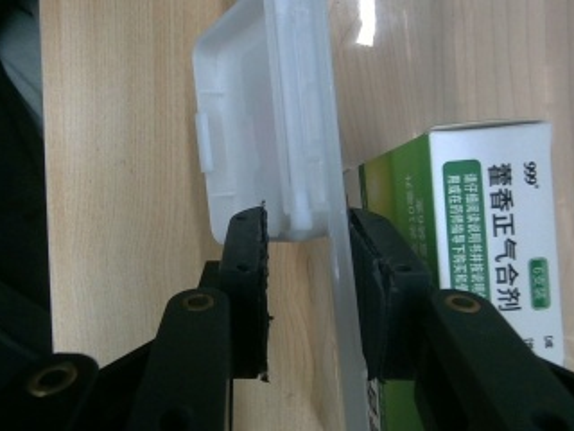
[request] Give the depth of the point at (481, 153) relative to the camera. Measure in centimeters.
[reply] 8.9 cm.
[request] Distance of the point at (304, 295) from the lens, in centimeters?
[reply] 18.3 cm.
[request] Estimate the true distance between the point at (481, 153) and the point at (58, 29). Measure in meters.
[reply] 0.189 m.
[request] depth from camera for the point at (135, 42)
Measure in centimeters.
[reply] 17.8 cm.
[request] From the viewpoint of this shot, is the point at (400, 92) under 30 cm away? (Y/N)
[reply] Y.
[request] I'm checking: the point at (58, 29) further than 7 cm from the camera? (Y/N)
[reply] Y.
